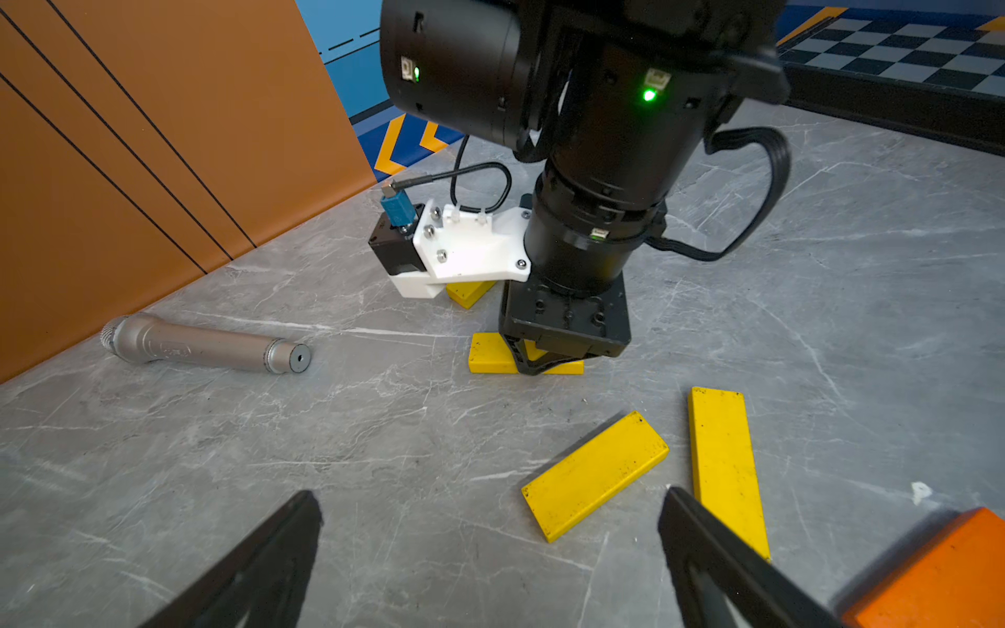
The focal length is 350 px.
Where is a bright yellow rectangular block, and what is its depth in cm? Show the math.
Position in the image: (626, 450)
Edge pixels: (535, 516), (653, 429)
Size in the image = √((653 - 535)² + (516 - 429)²) = 147 px
Real size ≈ 9.0 cm
Depth = focal length × real size / size in the image = 350 × 9.0 / 147 = 21.4 cm
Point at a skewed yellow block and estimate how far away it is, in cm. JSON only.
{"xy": [466, 293], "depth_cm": 33.2}
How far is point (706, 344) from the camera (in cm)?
26.9
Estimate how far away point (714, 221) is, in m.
0.34
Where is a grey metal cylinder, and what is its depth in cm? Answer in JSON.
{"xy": [141, 336], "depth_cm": 35.1}
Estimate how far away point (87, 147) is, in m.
0.38
